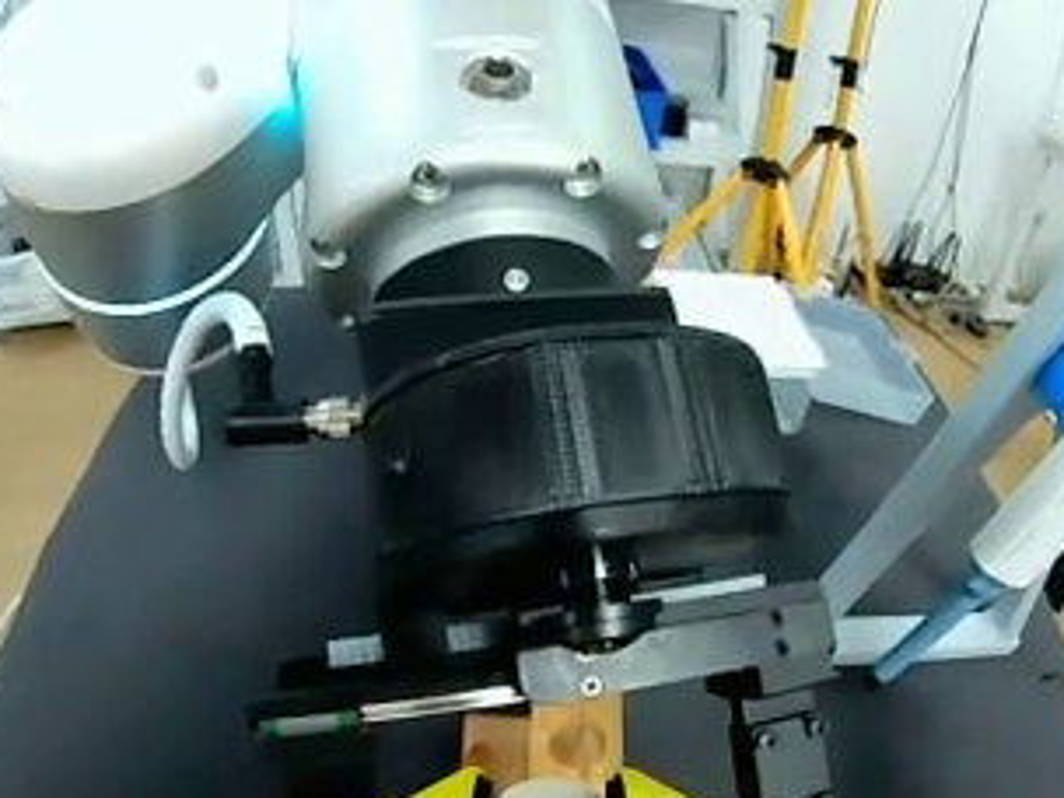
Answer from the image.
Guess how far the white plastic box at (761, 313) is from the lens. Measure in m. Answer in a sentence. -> From the look of it, the white plastic box at (761, 313) is 0.527 metres from the camera.
